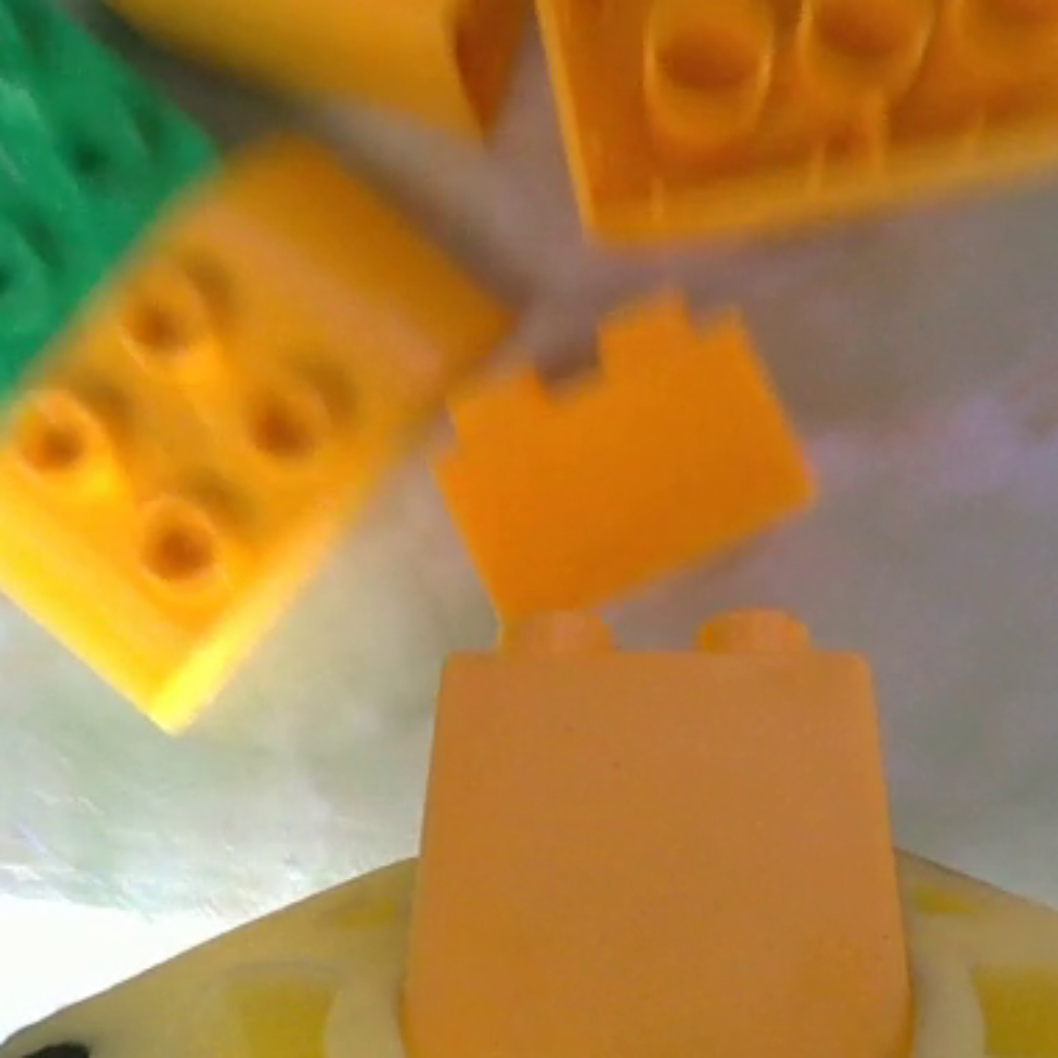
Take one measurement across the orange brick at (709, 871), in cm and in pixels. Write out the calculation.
Real span ≈ 3.1 cm
Endpoints: (421, 871), (895, 871)
Apparent span = 895 - 421 = 474 px
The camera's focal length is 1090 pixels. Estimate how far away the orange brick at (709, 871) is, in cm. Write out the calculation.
Depth = focal length × real span / apparent span = 1090 × 3.1 / 474 = 7.1 cm
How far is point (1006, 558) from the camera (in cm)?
13.1
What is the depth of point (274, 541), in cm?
11.1
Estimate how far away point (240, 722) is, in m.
0.131
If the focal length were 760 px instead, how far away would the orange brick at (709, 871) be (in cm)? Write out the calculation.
Depth = focal length × real span / apparent span = 760 × 3.1 / 474 = 5.0 cm
